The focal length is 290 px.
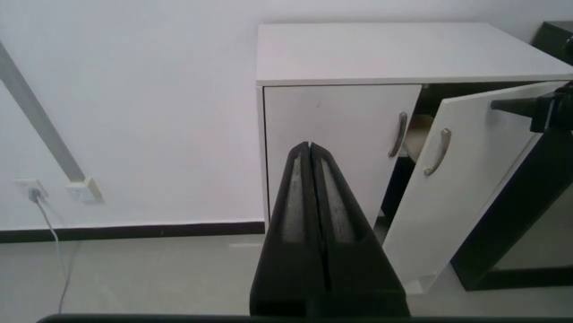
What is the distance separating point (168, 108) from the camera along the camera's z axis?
0.827 meters

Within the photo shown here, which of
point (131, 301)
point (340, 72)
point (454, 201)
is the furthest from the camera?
point (131, 301)

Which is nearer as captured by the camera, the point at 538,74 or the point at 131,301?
the point at 538,74

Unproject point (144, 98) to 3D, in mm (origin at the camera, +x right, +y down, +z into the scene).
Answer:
(-387, -185, 802)

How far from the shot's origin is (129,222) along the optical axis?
1146 mm

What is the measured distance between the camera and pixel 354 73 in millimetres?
478

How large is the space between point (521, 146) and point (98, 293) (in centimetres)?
135.4

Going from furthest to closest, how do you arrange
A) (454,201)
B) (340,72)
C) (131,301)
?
1. (131,301)
2. (454,201)
3. (340,72)

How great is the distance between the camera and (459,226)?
77.9 cm

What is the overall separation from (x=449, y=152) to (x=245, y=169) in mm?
626

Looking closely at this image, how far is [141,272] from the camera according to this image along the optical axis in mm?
1110

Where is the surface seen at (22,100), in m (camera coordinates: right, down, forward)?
(-0.690, -0.172, 0.764)

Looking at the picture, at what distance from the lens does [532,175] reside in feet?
2.461

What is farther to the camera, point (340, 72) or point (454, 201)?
point (454, 201)

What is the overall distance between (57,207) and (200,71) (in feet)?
2.618

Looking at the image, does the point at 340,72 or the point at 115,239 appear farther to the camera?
the point at 115,239

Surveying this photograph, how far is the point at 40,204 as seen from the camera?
1055 mm

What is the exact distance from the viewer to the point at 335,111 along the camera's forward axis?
0.504 metres

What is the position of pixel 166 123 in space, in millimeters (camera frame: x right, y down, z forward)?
(-349, -124, 860)

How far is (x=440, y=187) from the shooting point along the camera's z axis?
2.091ft

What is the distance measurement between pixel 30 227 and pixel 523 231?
1.683 meters

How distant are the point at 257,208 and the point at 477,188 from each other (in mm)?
731

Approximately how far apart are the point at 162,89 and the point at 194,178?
1.104 feet
